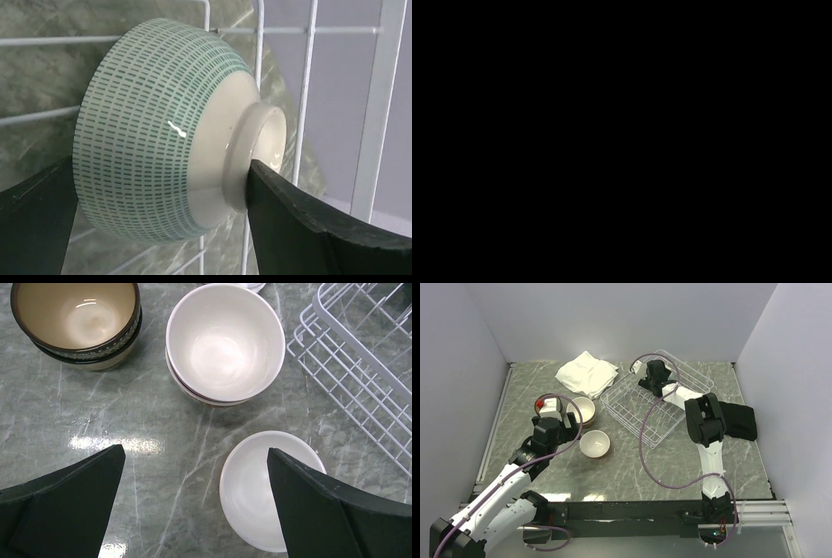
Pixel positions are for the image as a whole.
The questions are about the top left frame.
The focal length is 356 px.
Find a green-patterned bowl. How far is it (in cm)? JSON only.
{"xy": [157, 123], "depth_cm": 12.7}
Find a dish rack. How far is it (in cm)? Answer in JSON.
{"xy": [386, 43], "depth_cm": 16.7}
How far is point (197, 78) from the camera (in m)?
0.134
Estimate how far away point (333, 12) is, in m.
0.251
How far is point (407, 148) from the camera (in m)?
0.338
